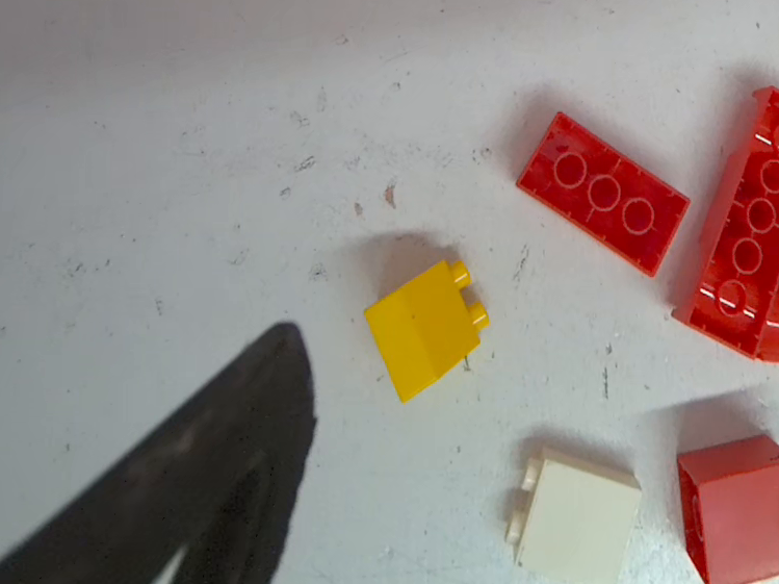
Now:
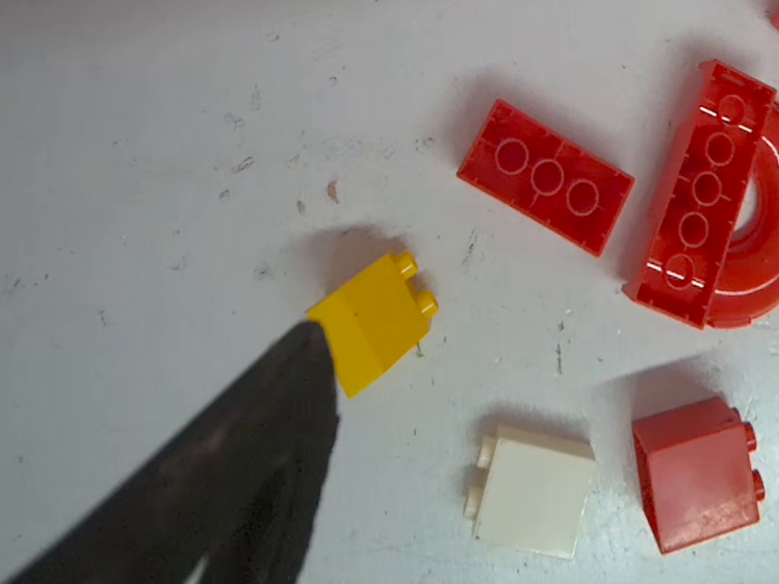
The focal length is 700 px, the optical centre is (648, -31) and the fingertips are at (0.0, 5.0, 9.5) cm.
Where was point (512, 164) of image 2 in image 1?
[569, 178]
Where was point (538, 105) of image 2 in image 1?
[595, 123]
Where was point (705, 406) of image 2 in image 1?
[753, 443]
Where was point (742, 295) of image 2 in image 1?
out of view
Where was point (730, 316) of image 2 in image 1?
out of view
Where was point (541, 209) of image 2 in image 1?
[596, 225]
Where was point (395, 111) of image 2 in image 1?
[455, 121]
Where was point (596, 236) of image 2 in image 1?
[650, 256]
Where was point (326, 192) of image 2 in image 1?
[383, 196]
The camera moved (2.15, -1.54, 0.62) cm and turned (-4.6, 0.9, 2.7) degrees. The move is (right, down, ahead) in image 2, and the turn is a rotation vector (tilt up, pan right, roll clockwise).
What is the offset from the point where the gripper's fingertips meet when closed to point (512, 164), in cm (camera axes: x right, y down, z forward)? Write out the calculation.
In image 1: (569, 178)
Lens distortion: small
Corrected for the turn = (569, 178) rotated by (4.6, -0.9, -2.7) degrees = (568, 122)
Disparity in x = 568 - 512 = 56 px
Pixels from centre = 568 - 648 = -80 px
Depth = (focal length · move right - pixels from centre · move ahead) / disparity = (700 · 2.15 - (-80) · 0.62) / 56 = (1505 - (-49.6)) / 56 = 1554.6 / 56 = 27.8 cm
Right of the camera ≈ -5.4 cm
Down from the camera ≈ 7.2 cm
Offset = (right, down, depth) - fingertips = (-5.4, 7.2, 27.8) - (0.0, 5.0, 9.5) = (-5.4, 2.2, 18.3) cm
If I closed now, would that point be between the fingertips? no
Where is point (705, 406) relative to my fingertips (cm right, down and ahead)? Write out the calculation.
In image 1: (753, 443)
Lens distortion: small
Corrected for the turn = (753, 443) rotated by (4.6, -0.9, -2.7) degrees = (757, 359)
Disparity in x = 757 - 705 = 52 px
Pixels from centre = 757 - 648 = 109 px
Depth = (focal length · move right - pixels from centre · move ahead) / disparity = (700 · 2.15 - 109 · 0.62) / 52 = (1505 - 67.58) / 52 = 1437.42 / 52 = 27.6 cm
Right of the camera ≈ 2.3 cm
Down from the camera ≈ 16.2 cm
Offset = (right, down, depth) - fingertips = (2.3, 16.2, 27.6) - (0.0, 5.0, 9.5) = (2.3, 11.2, 18.1) cm
If I closed now, would that point be between the fingertips? no
